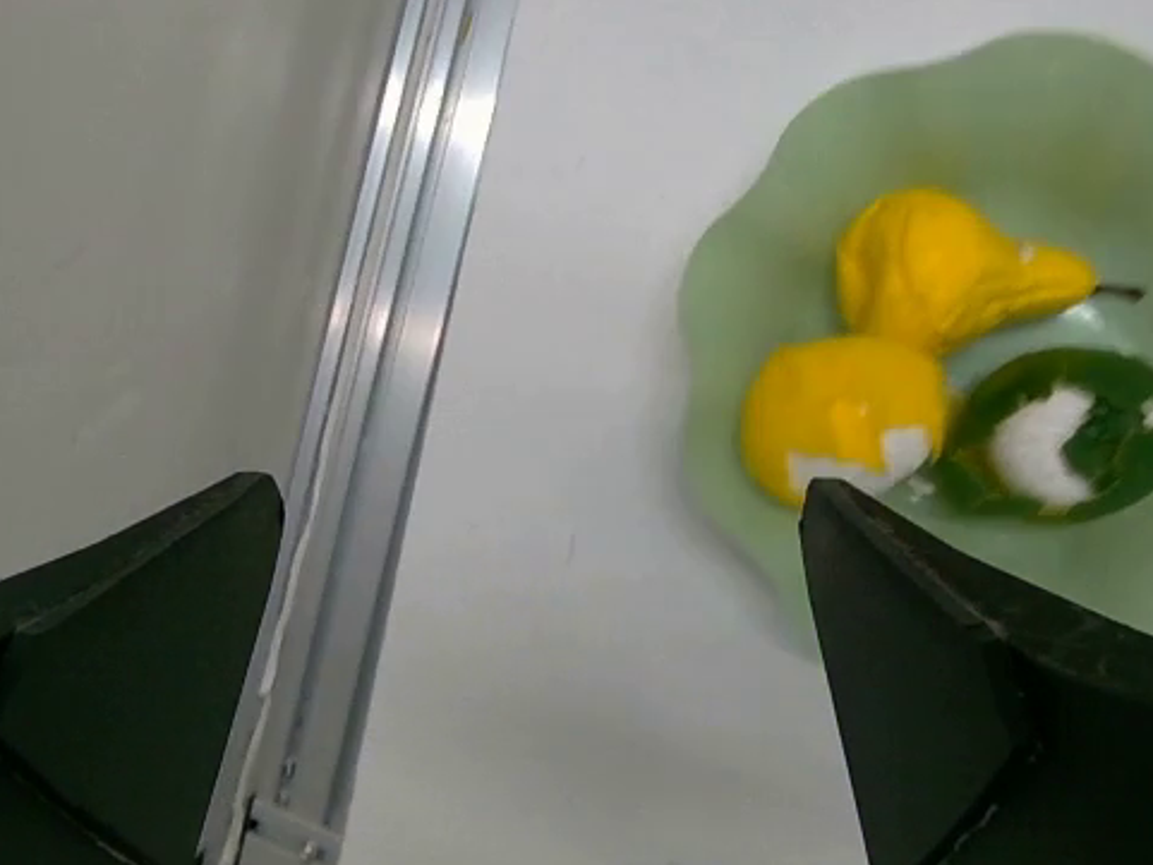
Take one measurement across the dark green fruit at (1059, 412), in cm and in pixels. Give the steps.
Real size ≈ 5.9 cm
Opposite edges: (1050, 519), (1066, 348)
Apparent size = √((1066 − 1050)² + (519 − 348)²) = 172 px
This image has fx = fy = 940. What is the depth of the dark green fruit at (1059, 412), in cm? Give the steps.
Depth = focal length × real size / apparent size = 940 × 5.9 / 172 = 32.2 cm
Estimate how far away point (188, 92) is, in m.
0.462
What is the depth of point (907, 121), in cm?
33.5
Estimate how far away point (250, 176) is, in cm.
45.4
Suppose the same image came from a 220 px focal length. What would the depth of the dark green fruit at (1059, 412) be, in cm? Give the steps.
Depth = focal length × real size / apparent size = 220 × 5.9 / 172 = 7.5 cm
